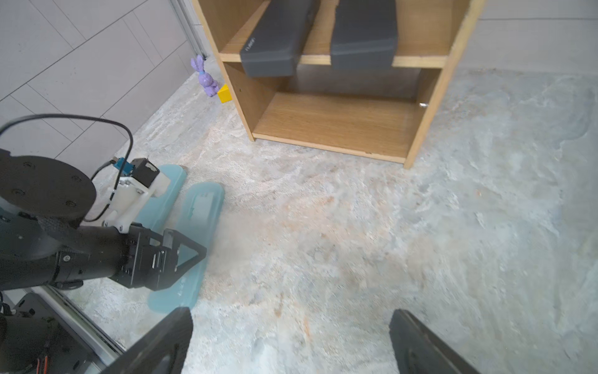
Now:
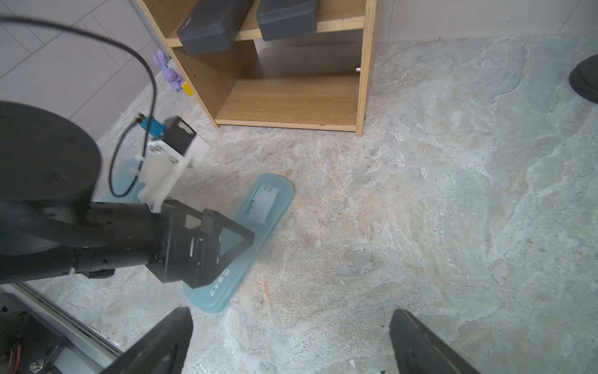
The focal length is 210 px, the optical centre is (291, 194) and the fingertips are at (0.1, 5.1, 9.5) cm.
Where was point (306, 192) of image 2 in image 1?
[349, 224]
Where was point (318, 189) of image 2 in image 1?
[363, 222]
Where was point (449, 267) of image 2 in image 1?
[512, 332]
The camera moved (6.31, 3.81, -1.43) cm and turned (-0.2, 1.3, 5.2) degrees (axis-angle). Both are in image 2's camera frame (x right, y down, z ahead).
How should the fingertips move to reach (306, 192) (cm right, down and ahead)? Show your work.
Same point in image 1: (349, 224)
Lens distortion: small
Corrected for the turn = (349, 224) rotated by (0.2, -1.3, -5.2) degrees = (346, 218)
Shift in x = 346 − 306 = 40 px
Pixels from centre = 346 − 291 = 55 px
Depth = (focal length × move right − pixels from centre × move ahead) / shift = (210 × 6.31 − 55 × (-1.43)) / 40 = (1325.1 − (-78.65)) / 40 = 1403.75 / 40 = 35.1 cm
Right of the camera = (x − centre x) × depth / focal length = (306 − 291) × 35.1 / 210 = 2.5 cm
Down from the camera = (y − centre y) × depth / focal length = (192 − 194) × 35.1 / 210 = -0.3 cm
Offset = (right, down, depth) − fingertips = (2.5, -0.3, 35.1) − (0.1, 5.1, 9.5) = (2.4, -5.4, 25.6) cm
Would closing now pinch that exact spot? no
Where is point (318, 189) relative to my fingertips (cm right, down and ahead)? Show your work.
Same point in image 1: (363, 222)
Lens distortion: small
Corrected for the turn = (363, 222) rotated by (0.2, -1.3, -5.2) degrees = (360, 215)
Shift in x = 360 − 318 = 42 px
Pixels from centre = 360 − 291 = 69 px
Depth = (focal length × move right − pixels from centre × move ahead) / shift = (210 × 6.31 − 69 × (-1.43)) / 42 = (1325.1 − (-98.67)) / 42 = 1423.77 / 42 = 33.9 cm
Right of the camera = (x − centre x) × depth / focal length = (318 − 291) × 33.9 / 210 = 4.4 cm
Down from the camera = (y − centre y) × depth / focal length = (189 − 194) × 33.9 / 210 = -0.8 cm
Offset = (right, down, depth) − fingertips = (4.4, -0.8, 33.9) − (0.1, 5.1, 9.5) = (4.3, -5.9, 24.4) cm
Would closing now pinch that exact spot? no
